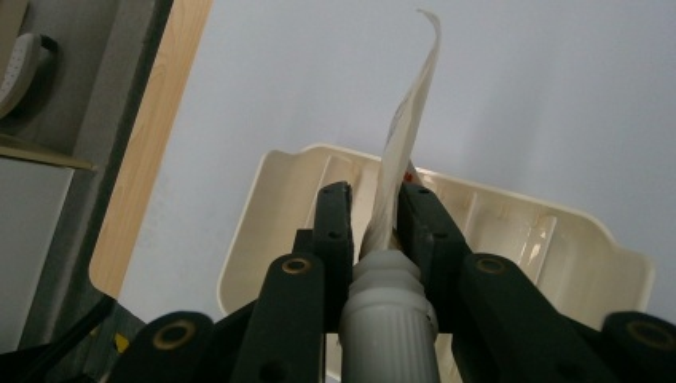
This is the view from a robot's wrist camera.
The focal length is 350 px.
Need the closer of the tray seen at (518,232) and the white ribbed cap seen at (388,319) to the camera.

The white ribbed cap.

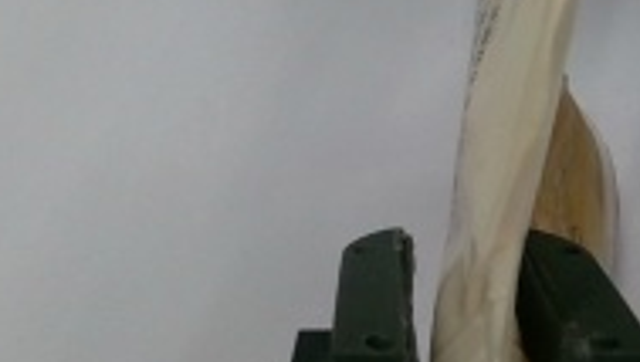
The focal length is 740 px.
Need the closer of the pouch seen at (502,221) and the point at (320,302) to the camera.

The pouch seen at (502,221).

